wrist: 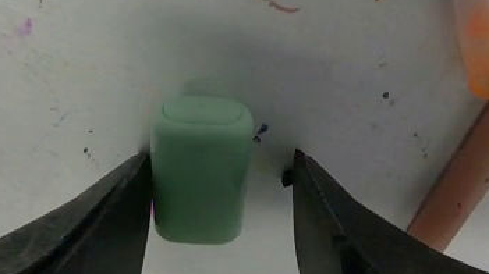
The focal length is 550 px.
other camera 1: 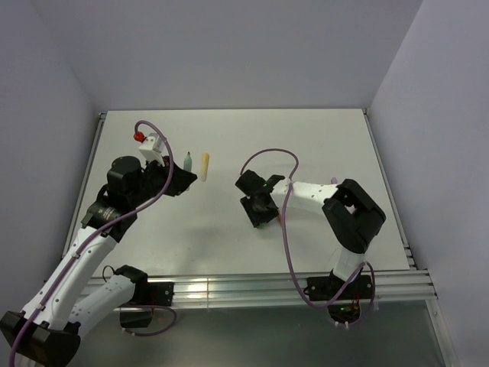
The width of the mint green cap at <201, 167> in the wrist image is 0.02 meters.
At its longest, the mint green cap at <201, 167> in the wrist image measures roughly 0.04 meters.
